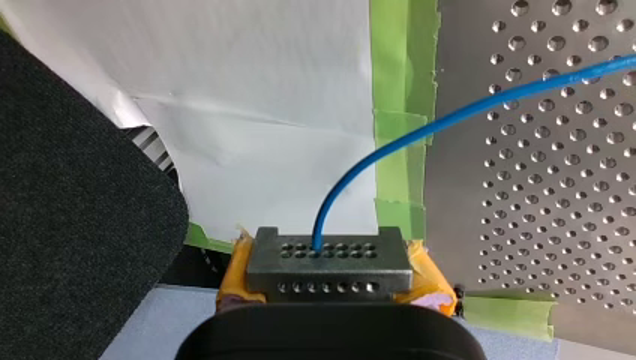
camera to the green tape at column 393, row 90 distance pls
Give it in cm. 30.8 centimetres
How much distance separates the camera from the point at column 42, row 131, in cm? 43.8 centimetres
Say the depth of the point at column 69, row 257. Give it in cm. 44.1 centimetres
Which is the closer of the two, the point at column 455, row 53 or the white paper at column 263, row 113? The point at column 455, row 53
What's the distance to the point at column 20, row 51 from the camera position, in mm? 440 millimetres
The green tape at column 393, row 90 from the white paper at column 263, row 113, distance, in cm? 12.7 centimetres
